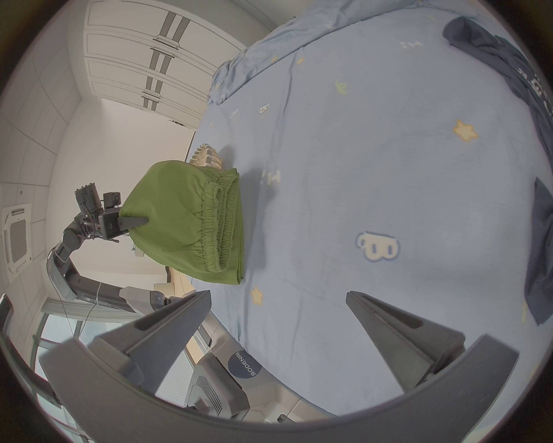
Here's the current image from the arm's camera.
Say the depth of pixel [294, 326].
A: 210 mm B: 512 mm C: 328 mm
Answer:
A
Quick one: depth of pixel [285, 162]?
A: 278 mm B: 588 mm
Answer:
A
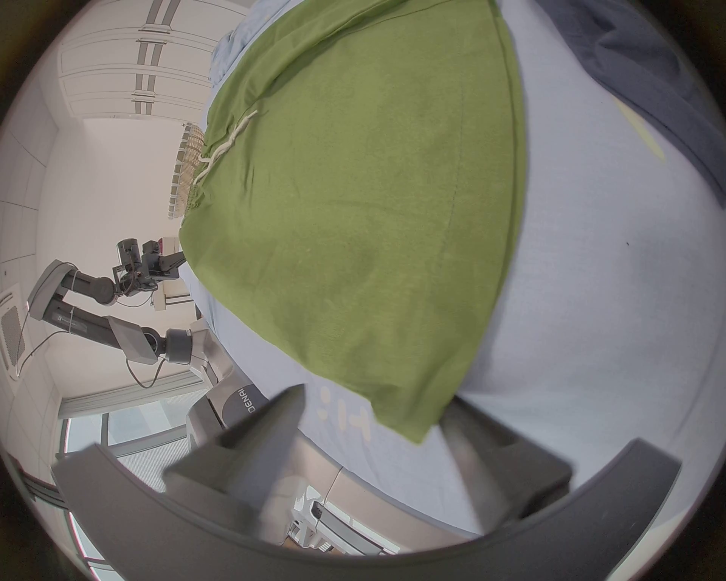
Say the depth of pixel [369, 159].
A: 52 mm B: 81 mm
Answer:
B
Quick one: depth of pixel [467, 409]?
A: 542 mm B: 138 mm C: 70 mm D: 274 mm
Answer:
C
